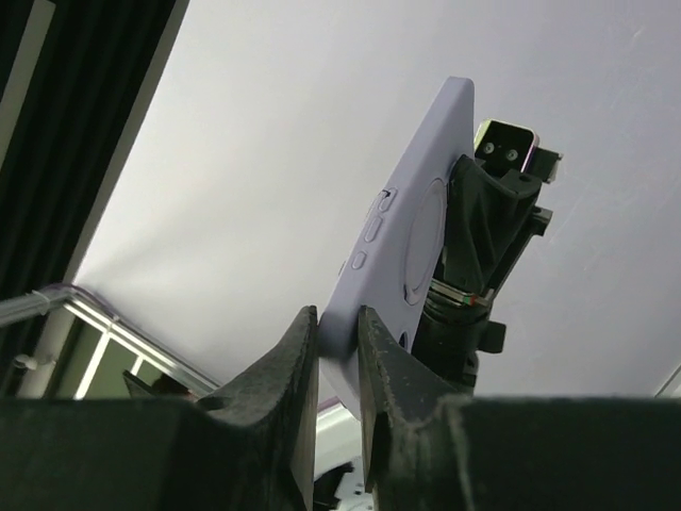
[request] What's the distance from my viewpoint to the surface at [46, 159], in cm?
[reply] Roughly 202.4 centimetres
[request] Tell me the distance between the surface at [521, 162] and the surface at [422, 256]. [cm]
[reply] Roughly 16.9 centimetres
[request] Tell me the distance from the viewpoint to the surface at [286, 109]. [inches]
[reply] Roughly 29.9 inches
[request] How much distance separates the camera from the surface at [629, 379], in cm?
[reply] Roughly 70.4 centimetres
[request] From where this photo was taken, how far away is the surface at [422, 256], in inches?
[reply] Roughly 8.1 inches
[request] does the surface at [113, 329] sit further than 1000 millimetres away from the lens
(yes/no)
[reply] No
